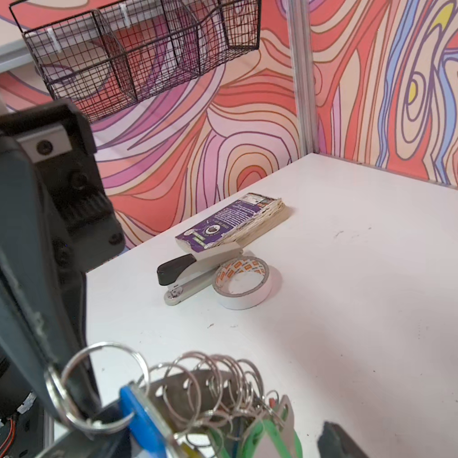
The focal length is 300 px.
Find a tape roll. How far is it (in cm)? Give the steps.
Pixel: (242, 279)
Edge pixels: (216, 292), (270, 272)
Span in pixels = √((270 - 216)² + (292 - 272)²) = 58 px
Real span ≈ 8.7 cm
Depth = focal length · real span / span in pixels = 300 · 8.7 / 58 = 45.0 cm
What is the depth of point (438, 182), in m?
0.578
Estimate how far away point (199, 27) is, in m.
0.560
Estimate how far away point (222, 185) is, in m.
0.773
